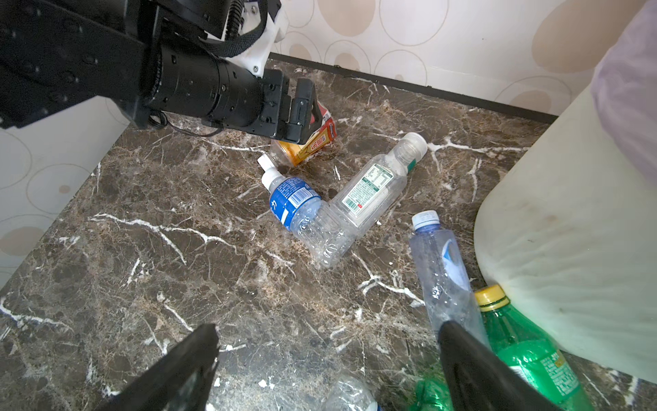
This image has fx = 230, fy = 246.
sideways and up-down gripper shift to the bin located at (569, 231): 167 mm to the right; 1 mm up.
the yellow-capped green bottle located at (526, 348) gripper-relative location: 197 mm to the right; 133 mm down; 78 mm forward.
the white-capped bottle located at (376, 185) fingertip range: 227 mm.
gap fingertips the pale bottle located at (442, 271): 211 mm.
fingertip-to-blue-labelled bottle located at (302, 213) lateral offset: 30 mm to the left.
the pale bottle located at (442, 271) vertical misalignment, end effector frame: 93 mm down.
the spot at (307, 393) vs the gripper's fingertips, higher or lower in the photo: Lower.
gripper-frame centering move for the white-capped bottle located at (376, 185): 67 mm to the right; 28 mm down.
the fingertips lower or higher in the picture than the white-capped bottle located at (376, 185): Lower.
